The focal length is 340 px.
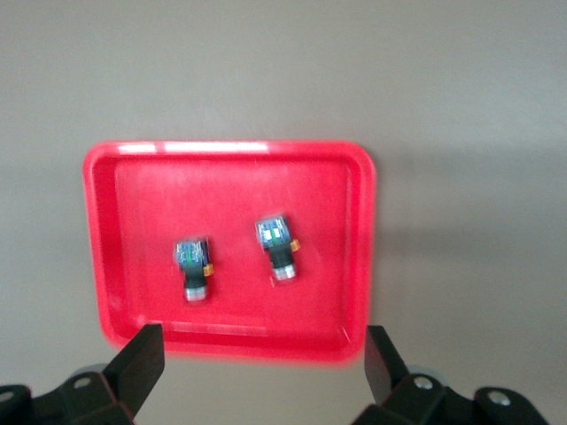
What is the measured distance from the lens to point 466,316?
419 mm

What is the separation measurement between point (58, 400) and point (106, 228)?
0.357 metres

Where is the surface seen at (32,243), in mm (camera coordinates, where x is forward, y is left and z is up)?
(452, 337, -36)

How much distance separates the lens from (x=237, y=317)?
44.7 centimetres

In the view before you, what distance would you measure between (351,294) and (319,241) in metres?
0.074

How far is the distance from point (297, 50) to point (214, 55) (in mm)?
93

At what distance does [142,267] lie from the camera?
1.463ft

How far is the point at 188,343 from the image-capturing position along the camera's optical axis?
1.422 feet

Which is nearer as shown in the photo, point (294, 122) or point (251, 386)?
point (294, 122)

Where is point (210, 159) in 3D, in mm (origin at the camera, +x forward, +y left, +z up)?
(407, 90, 67)

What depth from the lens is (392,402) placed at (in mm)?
93

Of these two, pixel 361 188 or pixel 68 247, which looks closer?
pixel 361 188

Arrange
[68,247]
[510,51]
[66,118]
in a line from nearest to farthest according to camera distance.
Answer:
[510,51]
[66,118]
[68,247]

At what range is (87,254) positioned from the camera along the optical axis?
448 mm

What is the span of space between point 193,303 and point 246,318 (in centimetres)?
7.3

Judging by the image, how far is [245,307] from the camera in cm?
44.3

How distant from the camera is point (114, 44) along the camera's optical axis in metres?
0.392

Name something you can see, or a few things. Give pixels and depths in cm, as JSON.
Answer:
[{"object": "red tray", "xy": [230, 158], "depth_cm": 40.2}]
